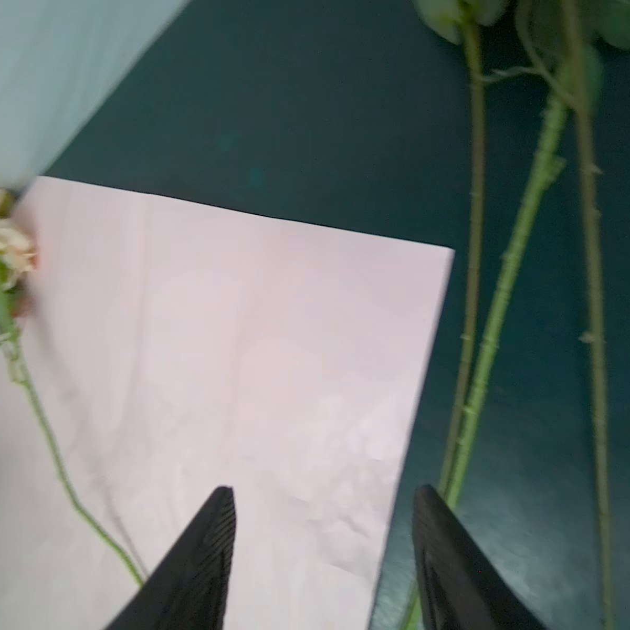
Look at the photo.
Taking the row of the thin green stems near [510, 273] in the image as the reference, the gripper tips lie below it.
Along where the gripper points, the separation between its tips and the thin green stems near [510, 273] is 0.128m.
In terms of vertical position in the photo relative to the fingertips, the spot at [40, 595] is further down.
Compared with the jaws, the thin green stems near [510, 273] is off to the right.
